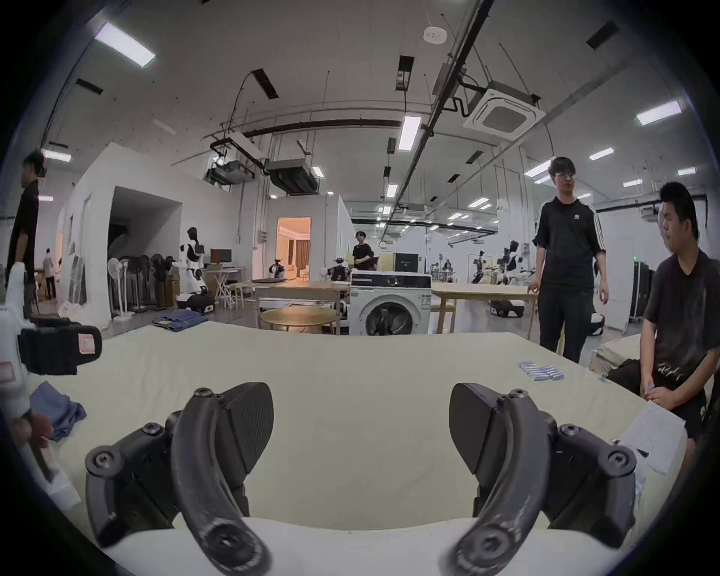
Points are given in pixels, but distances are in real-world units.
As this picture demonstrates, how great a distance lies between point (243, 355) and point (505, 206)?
7.380 metres

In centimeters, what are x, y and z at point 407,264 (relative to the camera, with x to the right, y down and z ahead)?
(174.0, -86.6, 765.0)

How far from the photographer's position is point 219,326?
3.171 feet

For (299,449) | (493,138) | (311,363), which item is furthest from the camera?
(493,138)

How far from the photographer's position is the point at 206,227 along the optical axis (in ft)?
14.615

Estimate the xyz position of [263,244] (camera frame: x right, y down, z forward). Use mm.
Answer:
(-3020, -1375, 6161)

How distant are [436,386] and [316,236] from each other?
6288 mm

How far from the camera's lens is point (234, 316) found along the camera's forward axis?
10.687 feet

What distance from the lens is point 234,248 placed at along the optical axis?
5611mm

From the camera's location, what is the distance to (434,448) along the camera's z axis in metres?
0.308

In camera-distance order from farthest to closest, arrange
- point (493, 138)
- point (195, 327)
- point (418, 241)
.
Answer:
1. point (418, 241)
2. point (493, 138)
3. point (195, 327)

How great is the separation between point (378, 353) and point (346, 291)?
0.833 m

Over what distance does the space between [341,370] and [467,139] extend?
756.4 centimetres

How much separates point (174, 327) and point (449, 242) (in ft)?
27.200

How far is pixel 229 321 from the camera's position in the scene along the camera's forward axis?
2.940 meters

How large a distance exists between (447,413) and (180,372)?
74.8 centimetres

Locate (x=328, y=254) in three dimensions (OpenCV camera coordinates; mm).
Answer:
(-962, -1030, 6397)

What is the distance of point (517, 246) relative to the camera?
349.7cm

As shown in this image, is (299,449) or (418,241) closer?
(299,449)

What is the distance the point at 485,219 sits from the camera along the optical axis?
278.35 inches

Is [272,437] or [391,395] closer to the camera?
[272,437]

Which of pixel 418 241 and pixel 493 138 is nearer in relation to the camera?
pixel 493 138

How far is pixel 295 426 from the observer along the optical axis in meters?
0.363
